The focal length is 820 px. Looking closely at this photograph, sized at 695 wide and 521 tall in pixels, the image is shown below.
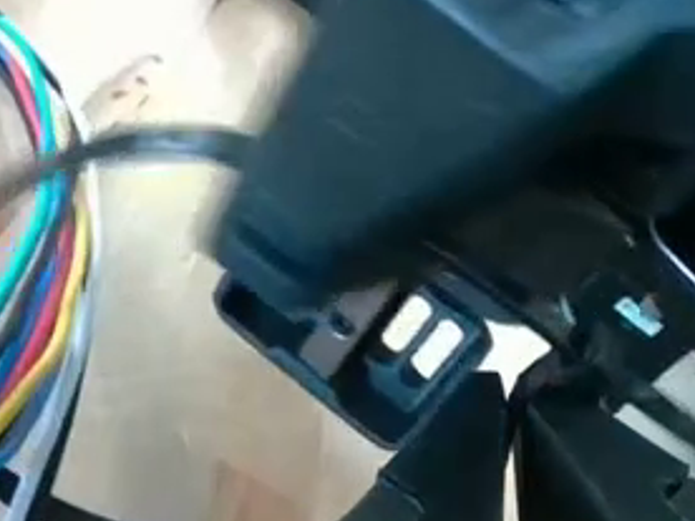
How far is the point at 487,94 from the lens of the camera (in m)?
0.086

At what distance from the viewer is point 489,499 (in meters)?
0.068

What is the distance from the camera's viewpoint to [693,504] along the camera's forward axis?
66 mm

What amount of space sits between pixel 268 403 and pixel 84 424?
0.055 m

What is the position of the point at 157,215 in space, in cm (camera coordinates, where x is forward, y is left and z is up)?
(24.2, 5.4, 1.3)

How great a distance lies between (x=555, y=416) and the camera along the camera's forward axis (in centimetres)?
8.7

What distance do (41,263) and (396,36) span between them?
12.8 cm

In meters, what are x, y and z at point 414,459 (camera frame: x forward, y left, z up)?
(0.077, -0.006, -0.019)

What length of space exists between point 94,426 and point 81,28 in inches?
7.02

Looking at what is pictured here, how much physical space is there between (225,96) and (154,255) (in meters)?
0.134

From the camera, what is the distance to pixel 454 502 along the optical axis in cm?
6.8

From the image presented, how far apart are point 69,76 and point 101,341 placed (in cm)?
11.3

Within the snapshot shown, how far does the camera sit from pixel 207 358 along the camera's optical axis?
0.208 metres

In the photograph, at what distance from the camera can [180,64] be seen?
0.333 meters

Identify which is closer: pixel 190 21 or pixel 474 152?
pixel 474 152

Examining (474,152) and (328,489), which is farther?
(328,489)

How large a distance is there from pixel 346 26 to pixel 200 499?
116mm

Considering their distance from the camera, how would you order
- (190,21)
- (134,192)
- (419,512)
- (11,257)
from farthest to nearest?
1. (190,21)
2. (134,192)
3. (11,257)
4. (419,512)

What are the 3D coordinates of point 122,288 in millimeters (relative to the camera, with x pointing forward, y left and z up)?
(206, 55, -7)

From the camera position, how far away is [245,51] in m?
0.404

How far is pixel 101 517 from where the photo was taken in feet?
0.501

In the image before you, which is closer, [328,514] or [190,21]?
[328,514]

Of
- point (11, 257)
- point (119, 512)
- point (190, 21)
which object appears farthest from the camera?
point (190, 21)
